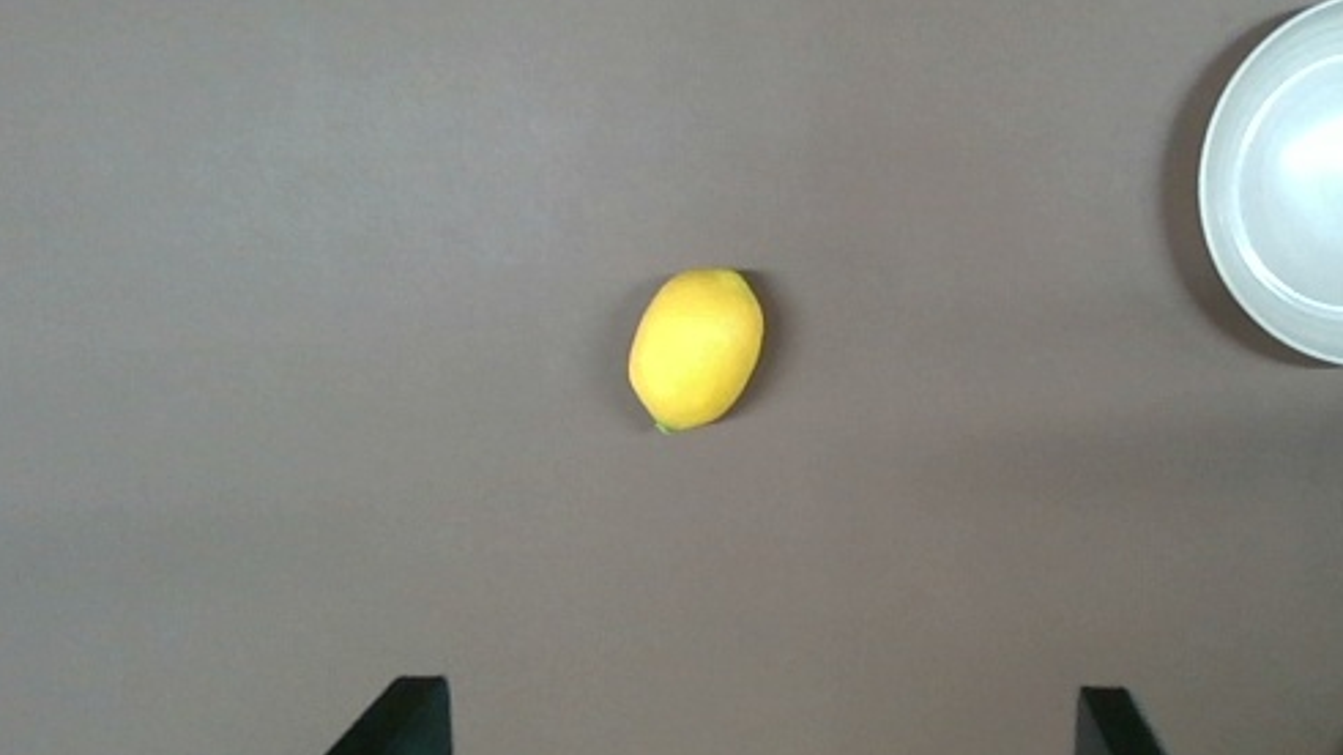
**Question:** Teleop here, how wide is the lemon so I can set the jaws?
**Answer:** Approximately 6.8 cm.

**Question:** Estimate the distance from the camera to the lemon.
**Answer:** Approximately 52.9 cm.

